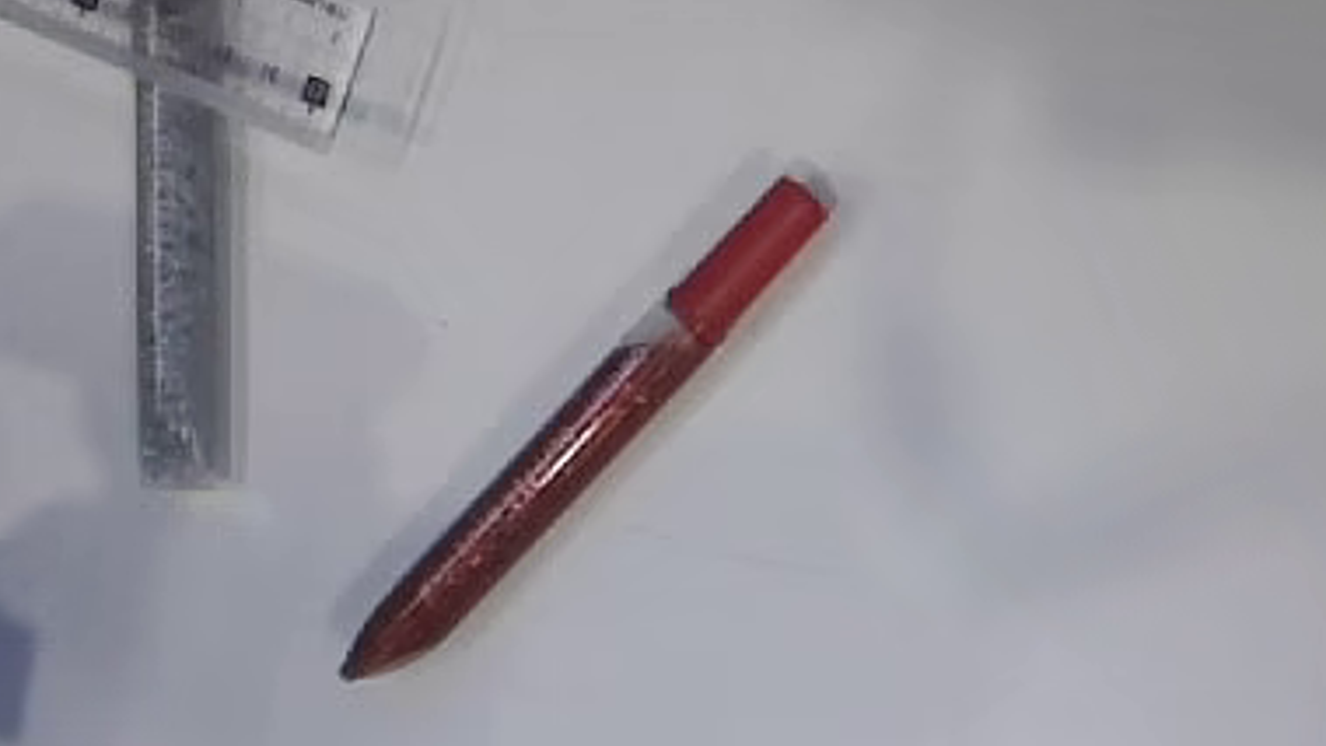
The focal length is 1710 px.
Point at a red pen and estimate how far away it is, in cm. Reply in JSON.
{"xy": [711, 299], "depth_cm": 31.7}
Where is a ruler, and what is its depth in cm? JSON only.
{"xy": [330, 50], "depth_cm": 33.6}
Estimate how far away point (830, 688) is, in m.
0.33
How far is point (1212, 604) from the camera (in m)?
0.32
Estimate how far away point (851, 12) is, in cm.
31.7
